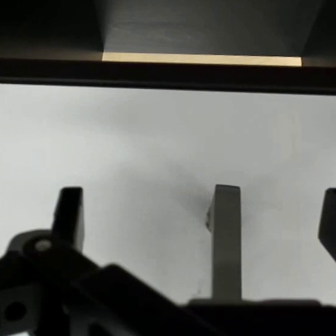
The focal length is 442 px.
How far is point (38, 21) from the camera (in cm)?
44.4
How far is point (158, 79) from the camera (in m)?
0.27
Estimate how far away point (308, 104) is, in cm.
25.0
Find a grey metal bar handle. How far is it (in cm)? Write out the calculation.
Position in the image: (227, 241)
Endpoints: (211, 244), (241, 244)
Span in the image = 241 - 211 = 30 px
Real span ≈ 1.3 cm
Distance = focal length * real span / span in the image = 442 * 1.3 / 30 = 19.2 cm
